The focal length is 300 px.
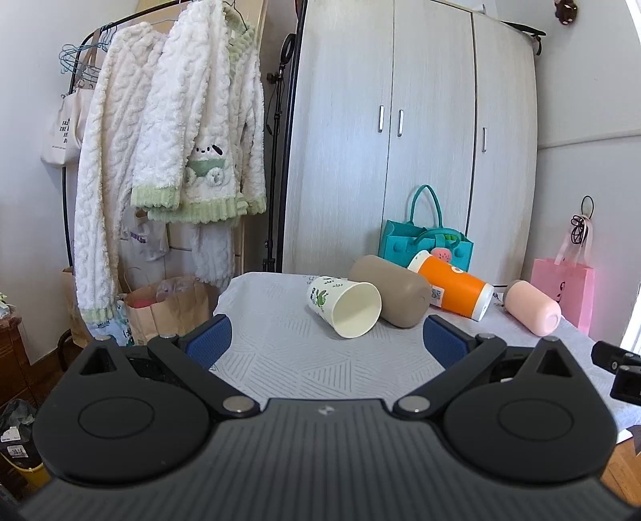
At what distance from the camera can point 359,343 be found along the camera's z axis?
324 millimetres

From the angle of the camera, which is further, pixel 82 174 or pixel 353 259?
pixel 353 259

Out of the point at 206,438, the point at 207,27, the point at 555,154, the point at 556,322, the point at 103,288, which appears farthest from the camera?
the point at 555,154

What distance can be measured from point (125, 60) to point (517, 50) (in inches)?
57.83

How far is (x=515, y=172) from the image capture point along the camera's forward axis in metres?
1.004

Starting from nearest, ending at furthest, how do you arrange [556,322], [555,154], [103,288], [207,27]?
[556,322]
[207,27]
[103,288]
[555,154]

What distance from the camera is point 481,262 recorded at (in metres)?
1.080

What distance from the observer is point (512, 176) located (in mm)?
1007

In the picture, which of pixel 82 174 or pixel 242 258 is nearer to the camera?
pixel 82 174

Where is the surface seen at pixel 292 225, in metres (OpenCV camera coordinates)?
(-0.109, -0.078, 1.012)

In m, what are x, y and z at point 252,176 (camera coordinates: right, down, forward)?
(-0.228, -0.227, 0.907)

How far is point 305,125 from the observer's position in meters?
0.939

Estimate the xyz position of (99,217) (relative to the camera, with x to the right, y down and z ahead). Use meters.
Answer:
(-0.586, -0.080, 0.613)

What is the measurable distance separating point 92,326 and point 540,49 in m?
2.102

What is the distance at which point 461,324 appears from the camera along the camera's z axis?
383mm

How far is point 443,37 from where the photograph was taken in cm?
86.9

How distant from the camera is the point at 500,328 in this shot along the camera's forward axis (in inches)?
14.65

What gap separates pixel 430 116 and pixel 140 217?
3.775ft

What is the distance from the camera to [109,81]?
562mm

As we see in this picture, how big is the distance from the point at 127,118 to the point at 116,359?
847 mm

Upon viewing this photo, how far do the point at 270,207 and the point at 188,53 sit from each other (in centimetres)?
63.9

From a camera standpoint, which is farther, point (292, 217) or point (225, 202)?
point (292, 217)

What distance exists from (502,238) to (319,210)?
0.747m
